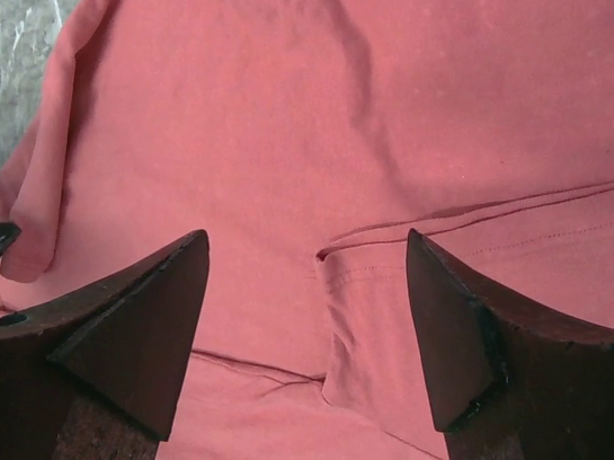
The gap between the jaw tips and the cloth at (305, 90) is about 11.4 centimeters.
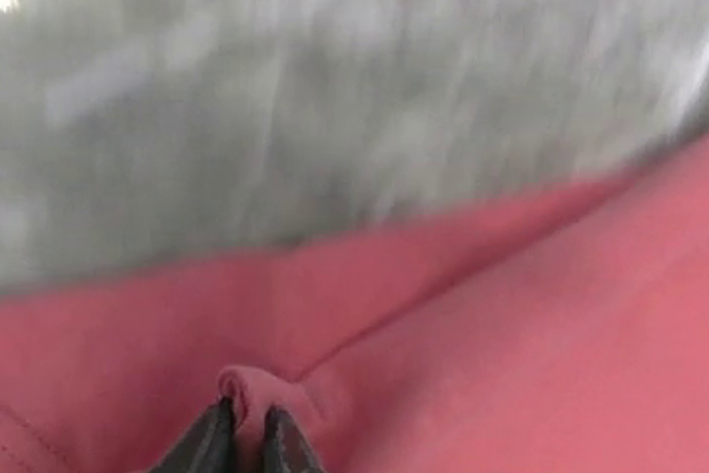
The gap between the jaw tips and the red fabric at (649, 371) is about 16.1 centimeters.
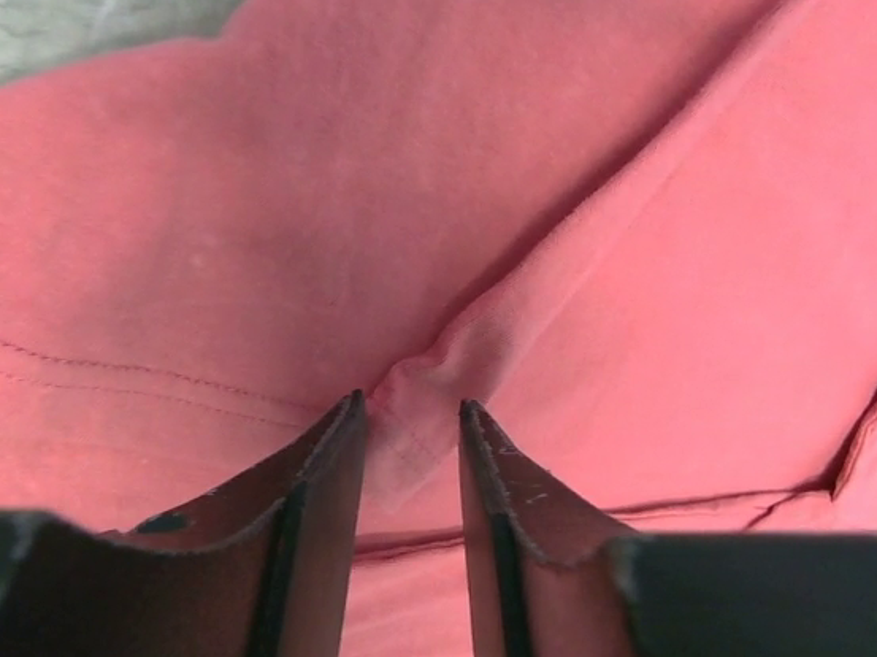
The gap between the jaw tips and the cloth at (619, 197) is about 7.9 centimeters.
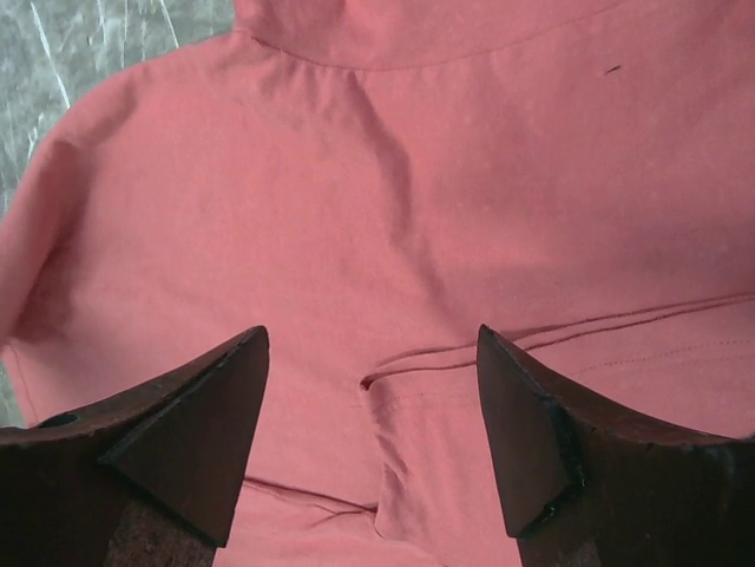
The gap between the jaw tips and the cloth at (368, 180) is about 9.4 centimeters.
